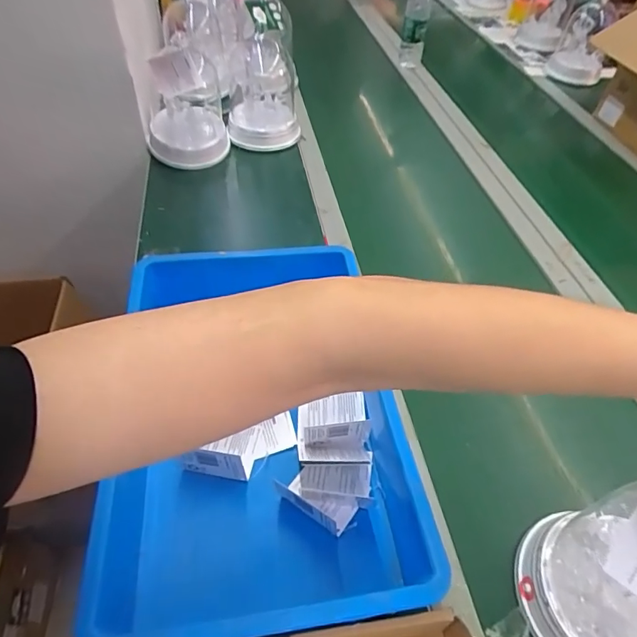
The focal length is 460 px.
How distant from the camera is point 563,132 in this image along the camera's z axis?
1.278 m

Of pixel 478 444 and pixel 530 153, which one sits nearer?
pixel 478 444

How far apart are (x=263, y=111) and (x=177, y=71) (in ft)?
0.761

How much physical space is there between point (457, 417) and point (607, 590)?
25.0cm

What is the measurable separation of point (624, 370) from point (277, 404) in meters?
0.173

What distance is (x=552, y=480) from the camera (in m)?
0.536

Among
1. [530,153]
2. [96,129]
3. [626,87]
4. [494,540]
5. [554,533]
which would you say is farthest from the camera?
[530,153]

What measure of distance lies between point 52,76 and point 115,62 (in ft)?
0.329

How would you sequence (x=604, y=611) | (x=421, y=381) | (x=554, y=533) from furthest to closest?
1. (x=554, y=533)
2. (x=604, y=611)
3. (x=421, y=381)

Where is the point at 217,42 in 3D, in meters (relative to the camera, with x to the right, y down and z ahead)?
(-0.239, -0.654, 1.092)

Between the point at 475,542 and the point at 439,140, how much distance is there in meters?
1.199

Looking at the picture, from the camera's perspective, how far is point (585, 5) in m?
1.207

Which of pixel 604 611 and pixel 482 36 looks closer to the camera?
pixel 604 611

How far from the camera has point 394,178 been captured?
69.48 inches

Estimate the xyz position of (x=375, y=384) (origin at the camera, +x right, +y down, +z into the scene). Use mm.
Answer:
(31, 35, 249)

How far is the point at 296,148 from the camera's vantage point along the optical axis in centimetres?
94.4

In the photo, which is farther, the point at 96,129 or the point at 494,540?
the point at 96,129

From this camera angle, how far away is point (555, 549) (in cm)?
42.6

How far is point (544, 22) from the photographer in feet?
4.736

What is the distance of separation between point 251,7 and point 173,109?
9.00 inches

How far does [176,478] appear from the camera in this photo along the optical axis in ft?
1.585

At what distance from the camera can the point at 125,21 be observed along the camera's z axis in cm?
105.5

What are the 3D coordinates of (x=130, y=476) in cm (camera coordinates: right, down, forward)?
(-16.1, 13.6, 39.4)
